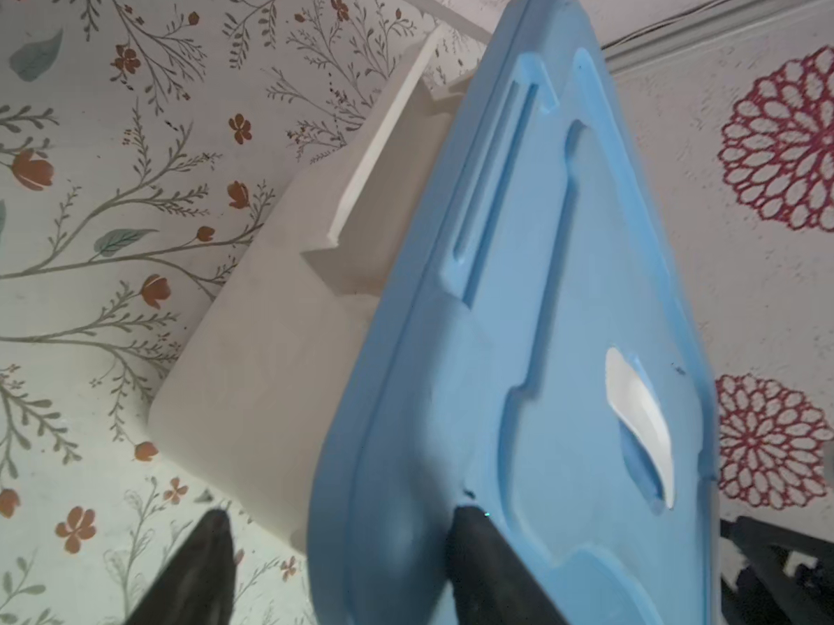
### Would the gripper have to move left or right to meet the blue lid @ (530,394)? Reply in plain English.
To bring the tool in line with the blue lid @ (530,394), nudge it right.

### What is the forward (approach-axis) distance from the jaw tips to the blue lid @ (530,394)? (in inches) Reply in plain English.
Projected onto the approach axis, the distance from the fingertips to the blue lid @ (530,394) comes to 1.6 in.

